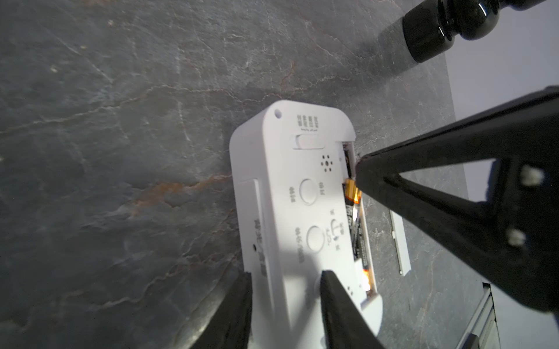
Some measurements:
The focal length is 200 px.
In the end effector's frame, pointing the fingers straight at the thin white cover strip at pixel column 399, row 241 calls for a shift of 5.7 inches right and 3.6 inches down.
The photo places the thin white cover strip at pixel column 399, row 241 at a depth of 9.5 inches.
